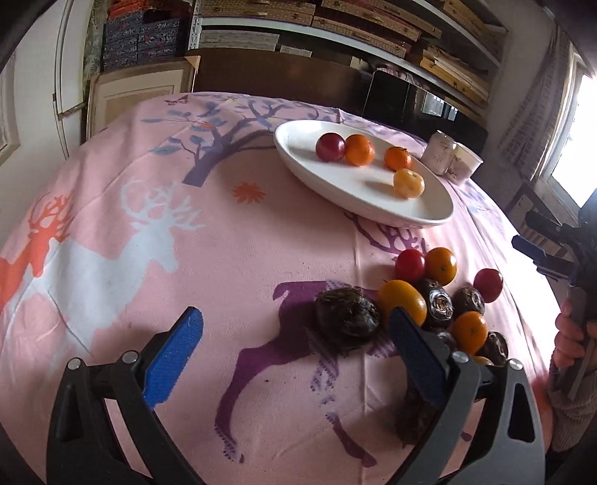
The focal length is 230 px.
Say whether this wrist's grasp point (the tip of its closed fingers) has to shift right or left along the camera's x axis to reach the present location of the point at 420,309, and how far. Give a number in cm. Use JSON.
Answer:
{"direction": "right", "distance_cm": 8.2}

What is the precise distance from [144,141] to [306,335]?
0.32 meters

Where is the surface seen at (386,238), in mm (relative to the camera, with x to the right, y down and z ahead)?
(92, -7, 219)

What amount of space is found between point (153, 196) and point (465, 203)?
1.639 ft

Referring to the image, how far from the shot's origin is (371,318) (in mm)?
126

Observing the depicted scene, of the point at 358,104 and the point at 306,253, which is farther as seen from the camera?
the point at 358,104

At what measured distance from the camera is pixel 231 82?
880 millimetres

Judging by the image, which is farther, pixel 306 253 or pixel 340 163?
pixel 340 163

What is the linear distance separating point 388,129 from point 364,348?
60.8 cm

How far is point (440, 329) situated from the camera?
0.445ft

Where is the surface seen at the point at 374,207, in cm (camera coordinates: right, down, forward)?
(6.7, -3.2, 18.4)

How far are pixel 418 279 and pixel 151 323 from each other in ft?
0.65

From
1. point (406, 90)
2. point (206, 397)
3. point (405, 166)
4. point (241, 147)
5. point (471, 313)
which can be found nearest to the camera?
point (206, 397)

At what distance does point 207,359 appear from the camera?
111 millimetres

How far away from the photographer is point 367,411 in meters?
0.11

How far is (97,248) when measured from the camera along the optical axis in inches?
5.08

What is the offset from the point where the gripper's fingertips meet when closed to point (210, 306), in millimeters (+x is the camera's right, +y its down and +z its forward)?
(-53, 4, 4)

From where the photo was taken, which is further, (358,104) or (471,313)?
(358,104)

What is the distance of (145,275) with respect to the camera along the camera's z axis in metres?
0.13

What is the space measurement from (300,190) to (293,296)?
12.6cm

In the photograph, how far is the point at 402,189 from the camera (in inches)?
10.35

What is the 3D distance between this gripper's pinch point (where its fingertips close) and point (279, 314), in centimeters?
1.8

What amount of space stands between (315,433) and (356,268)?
0.13 m

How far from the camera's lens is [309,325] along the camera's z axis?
141 millimetres

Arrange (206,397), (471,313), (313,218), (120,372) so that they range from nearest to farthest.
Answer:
1. (120,372)
2. (206,397)
3. (471,313)
4. (313,218)

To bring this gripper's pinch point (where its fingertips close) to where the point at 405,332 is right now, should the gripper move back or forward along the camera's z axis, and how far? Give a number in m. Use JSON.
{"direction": "back", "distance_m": 0.039}

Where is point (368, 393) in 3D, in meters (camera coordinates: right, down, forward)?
(0.045, 0.091, 0.115)
